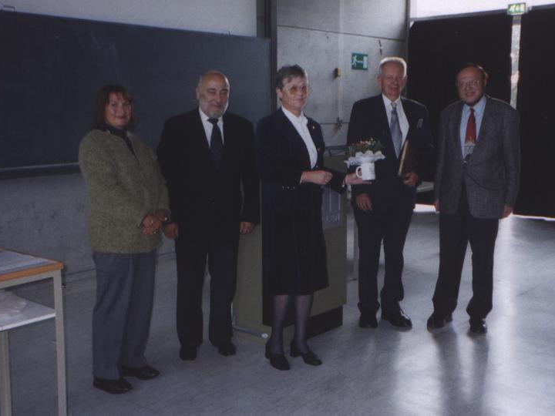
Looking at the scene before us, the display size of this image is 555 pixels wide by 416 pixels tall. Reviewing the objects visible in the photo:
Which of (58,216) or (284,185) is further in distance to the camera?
(58,216)

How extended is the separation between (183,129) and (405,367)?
178cm

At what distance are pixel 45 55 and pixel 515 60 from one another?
6.15 meters

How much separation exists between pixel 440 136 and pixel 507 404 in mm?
1671

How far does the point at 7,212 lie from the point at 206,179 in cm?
222

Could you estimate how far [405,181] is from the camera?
3.73m

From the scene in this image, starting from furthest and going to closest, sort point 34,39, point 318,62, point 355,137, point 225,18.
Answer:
point 318,62
point 225,18
point 34,39
point 355,137

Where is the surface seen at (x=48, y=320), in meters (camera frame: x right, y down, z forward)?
(-1.53, 0.76, 4.08)

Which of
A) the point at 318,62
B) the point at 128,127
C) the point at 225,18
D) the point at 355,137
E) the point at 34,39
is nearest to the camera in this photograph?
the point at 128,127

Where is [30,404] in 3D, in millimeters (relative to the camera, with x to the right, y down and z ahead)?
(-1206, 958, 2972)

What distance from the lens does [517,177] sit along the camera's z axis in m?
3.63

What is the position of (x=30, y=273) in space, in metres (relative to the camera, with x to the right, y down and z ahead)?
(-0.94, 0.25, 2.31)

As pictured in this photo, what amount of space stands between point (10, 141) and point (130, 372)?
2.16 m

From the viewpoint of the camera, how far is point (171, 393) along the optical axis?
120 inches

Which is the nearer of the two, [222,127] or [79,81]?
[222,127]

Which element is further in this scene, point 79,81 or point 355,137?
point 79,81

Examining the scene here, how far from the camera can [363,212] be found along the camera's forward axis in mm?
3833

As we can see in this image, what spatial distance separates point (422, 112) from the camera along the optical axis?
3.86 m

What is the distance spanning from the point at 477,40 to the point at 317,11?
96.8 inches

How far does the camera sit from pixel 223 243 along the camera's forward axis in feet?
11.1

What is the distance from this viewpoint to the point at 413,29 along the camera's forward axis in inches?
355

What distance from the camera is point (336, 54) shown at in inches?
308

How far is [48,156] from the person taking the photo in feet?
15.4
